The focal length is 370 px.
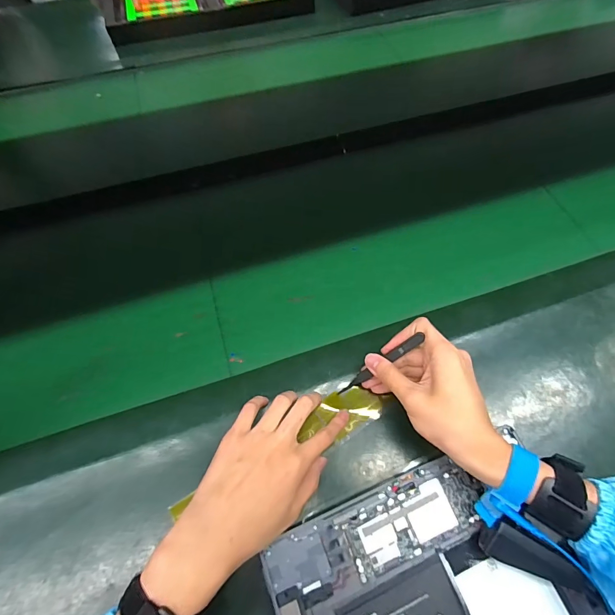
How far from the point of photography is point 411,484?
1.102 ft

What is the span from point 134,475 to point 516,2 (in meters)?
1.273

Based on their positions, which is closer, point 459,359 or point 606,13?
point 459,359

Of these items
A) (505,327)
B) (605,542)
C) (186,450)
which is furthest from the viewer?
(505,327)

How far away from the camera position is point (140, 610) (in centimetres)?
25.7

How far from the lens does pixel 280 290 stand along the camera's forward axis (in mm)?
473

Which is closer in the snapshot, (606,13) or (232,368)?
(232,368)

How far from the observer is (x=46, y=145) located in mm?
707

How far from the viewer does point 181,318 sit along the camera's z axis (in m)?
0.464

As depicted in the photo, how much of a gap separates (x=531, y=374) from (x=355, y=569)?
0.880 ft

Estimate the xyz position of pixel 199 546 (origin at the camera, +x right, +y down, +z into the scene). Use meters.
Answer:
(-0.076, 0.169, 0.272)

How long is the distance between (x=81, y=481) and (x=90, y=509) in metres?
0.028

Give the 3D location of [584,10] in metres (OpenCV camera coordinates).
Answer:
(0.783, -0.840, 0.960)

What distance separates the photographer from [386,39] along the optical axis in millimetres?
774

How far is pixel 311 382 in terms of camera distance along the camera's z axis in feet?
1.316

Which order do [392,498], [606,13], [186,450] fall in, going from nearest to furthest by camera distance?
[392,498] → [186,450] → [606,13]

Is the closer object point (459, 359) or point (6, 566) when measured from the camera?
point (459, 359)

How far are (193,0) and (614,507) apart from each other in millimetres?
1077

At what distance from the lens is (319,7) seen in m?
0.779

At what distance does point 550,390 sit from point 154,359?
0.450 meters

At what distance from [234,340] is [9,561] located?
0.272 m

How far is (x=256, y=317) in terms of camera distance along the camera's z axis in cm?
45.4

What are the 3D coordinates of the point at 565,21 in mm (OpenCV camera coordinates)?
(741, -819, 978)
